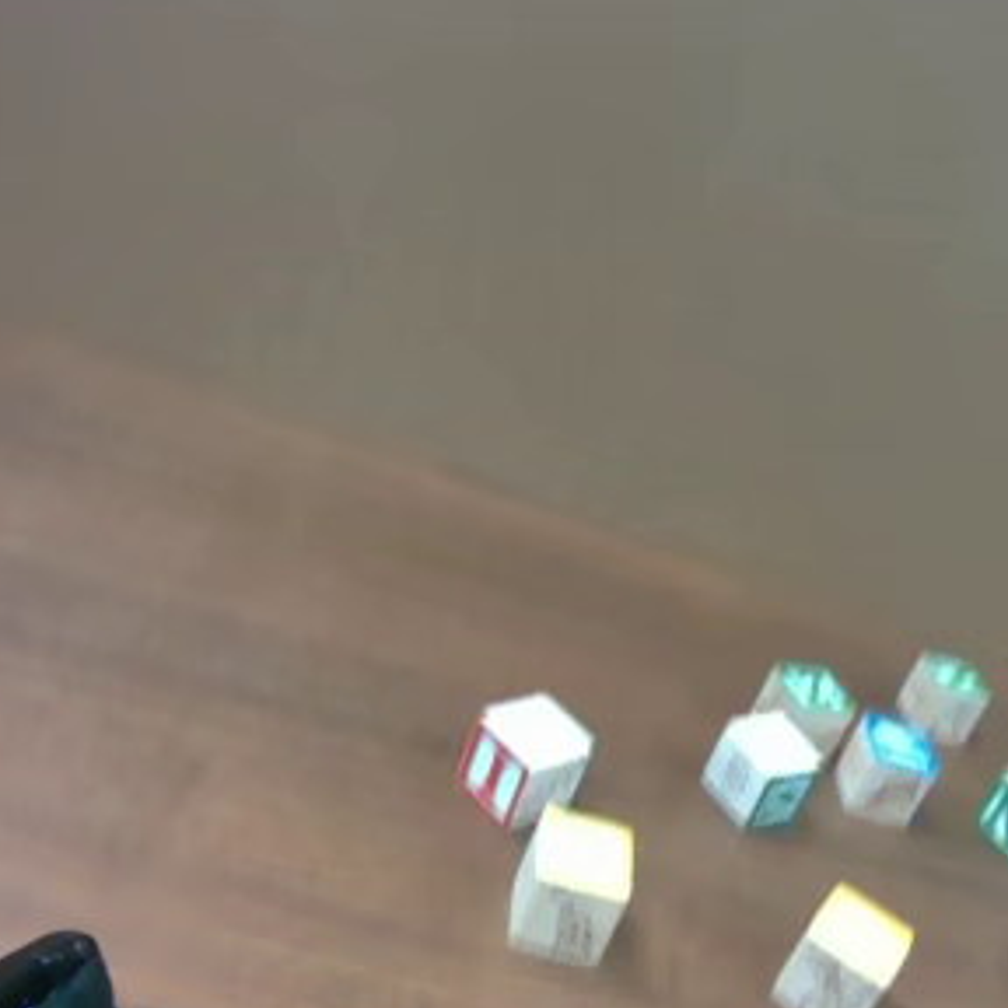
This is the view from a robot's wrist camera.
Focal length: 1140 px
Q: Does the pale cube located at (575, 873) have a width larger than 10mm?
Options: Yes | No
A: Yes
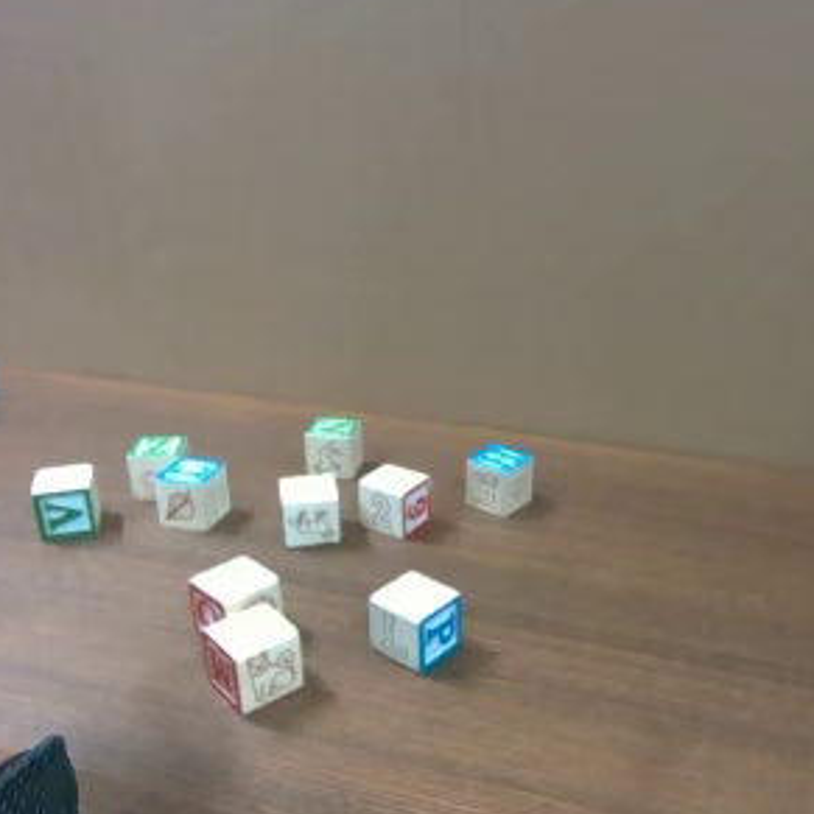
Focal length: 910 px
Q: Does the blue-faced cube located at (415, 605) have a width larger than 59mm?
Options: Yes | No
A: No
